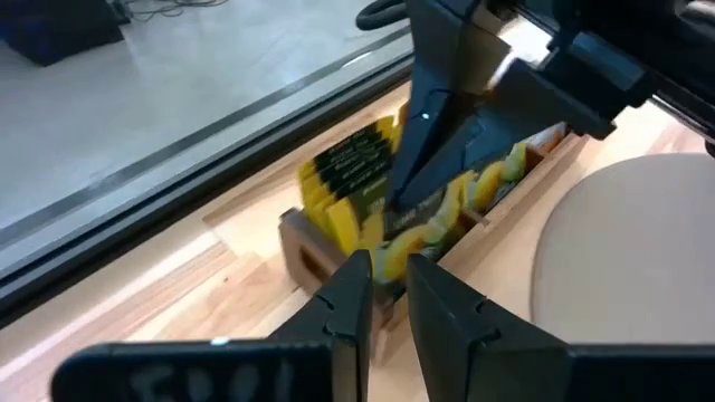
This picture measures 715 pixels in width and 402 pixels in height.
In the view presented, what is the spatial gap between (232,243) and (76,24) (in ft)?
7.68

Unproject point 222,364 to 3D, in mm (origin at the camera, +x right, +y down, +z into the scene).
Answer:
(-14, 16, 36)

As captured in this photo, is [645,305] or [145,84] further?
[145,84]

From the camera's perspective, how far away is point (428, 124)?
0.405ft

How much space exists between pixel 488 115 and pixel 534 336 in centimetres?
7.1

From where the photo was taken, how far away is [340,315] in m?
0.07

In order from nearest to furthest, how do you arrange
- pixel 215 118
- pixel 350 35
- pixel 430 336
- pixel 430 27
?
pixel 430 336, pixel 430 27, pixel 215 118, pixel 350 35

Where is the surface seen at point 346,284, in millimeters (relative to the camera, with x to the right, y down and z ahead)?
(-3, 18, 82)

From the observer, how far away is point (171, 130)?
159.1 centimetres

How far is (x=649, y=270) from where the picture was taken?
0.23 metres

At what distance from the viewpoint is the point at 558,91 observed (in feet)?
0.30

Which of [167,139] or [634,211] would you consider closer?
[634,211]

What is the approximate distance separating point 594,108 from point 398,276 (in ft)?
0.34

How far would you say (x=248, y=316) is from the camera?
20.6 cm

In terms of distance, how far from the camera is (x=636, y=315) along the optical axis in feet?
0.70

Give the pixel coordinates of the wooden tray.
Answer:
[299, 248]

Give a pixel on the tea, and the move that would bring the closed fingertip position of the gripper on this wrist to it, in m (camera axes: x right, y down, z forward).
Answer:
(355, 180), offset (-0.012, -0.030, 0.062)

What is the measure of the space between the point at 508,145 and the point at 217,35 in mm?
2459

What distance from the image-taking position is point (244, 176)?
27.3 centimetres
